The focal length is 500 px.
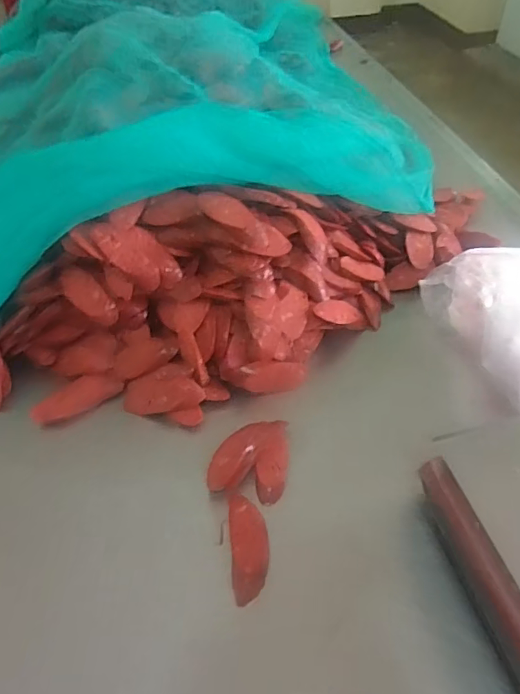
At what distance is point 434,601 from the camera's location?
1.505 ft

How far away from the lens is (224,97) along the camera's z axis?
80.4 centimetres

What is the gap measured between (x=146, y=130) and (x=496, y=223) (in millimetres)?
685

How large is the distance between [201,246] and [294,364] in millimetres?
190

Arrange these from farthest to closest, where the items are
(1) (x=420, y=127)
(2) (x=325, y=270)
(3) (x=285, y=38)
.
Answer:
(3) (x=285, y=38)
(1) (x=420, y=127)
(2) (x=325, y=270)

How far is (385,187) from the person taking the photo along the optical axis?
721 mm

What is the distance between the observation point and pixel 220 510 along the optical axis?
525 millimetres

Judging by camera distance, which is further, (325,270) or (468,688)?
(325,270)

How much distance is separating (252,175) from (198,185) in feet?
0.236

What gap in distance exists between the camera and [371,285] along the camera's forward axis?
0.719m

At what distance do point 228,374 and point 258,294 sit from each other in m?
0.105

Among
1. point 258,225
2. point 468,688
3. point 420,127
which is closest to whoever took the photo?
point 468,688

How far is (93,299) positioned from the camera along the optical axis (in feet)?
2.043

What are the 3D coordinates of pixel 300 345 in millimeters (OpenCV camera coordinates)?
(53, -1, 651)

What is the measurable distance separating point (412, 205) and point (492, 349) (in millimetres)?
255

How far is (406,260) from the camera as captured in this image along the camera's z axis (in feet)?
2.419

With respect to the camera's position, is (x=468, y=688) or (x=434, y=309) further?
(x=434, y=309)

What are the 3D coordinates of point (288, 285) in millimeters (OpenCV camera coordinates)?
(37, -78, 638)

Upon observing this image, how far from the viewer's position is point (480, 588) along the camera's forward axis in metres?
0.417

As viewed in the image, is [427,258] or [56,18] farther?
[56,18]

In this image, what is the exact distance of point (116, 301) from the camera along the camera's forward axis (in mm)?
619

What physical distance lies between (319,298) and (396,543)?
0.316m

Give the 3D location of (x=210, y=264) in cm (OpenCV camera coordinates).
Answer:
(-6.3, -10.5, 63.3)
